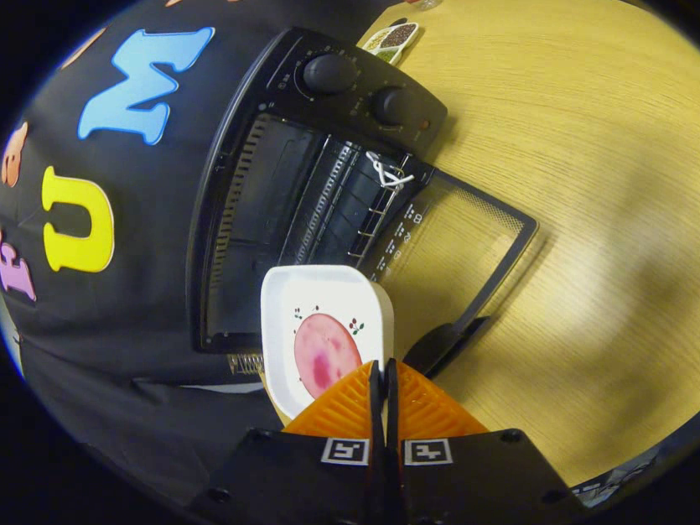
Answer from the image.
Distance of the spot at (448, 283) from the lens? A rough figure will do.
about 219 mm

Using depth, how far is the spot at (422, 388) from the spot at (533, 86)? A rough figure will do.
about 272 mm

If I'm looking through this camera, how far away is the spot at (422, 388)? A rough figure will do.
about 108 mm

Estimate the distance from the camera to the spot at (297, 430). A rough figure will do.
about 80 mm

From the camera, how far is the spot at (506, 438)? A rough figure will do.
about 56 mm

